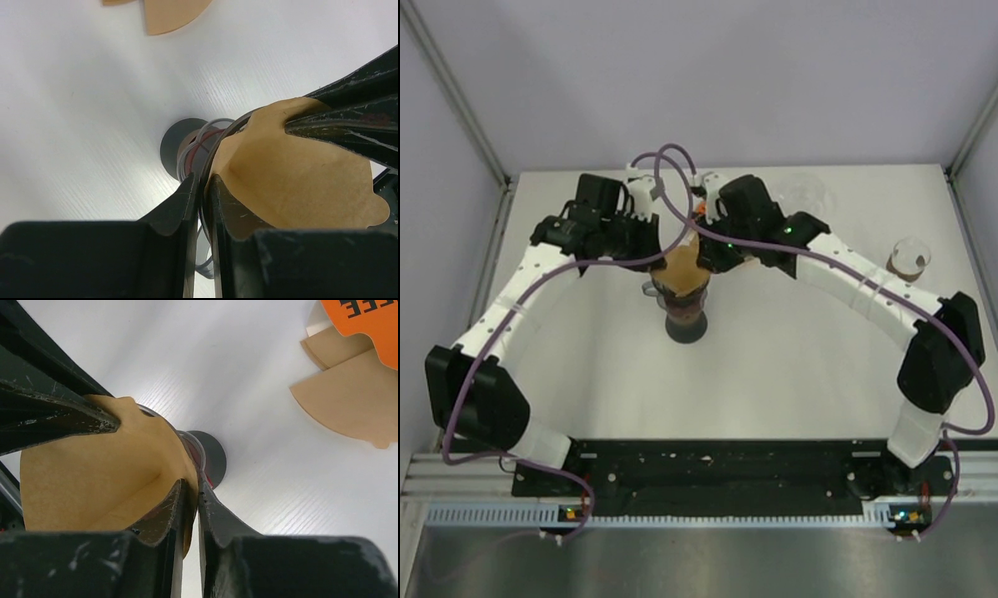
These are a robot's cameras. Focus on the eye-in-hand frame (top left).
Input: Determine whether the brown paper coffee filter seen at (292, 180) is within 32 millimeters of the end-effector fingertips.
1) Yes 2) No
Output: 2
